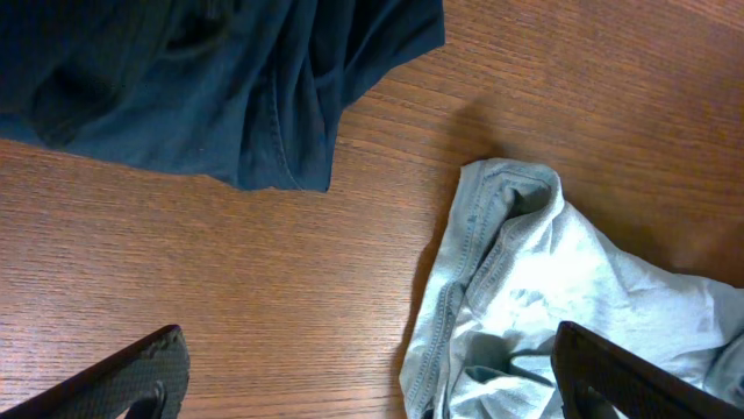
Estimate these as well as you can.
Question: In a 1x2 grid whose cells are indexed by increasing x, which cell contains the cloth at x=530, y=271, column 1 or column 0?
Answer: column 1

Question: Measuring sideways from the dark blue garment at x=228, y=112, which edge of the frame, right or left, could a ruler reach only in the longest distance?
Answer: right

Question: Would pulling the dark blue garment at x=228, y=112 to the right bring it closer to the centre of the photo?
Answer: yes

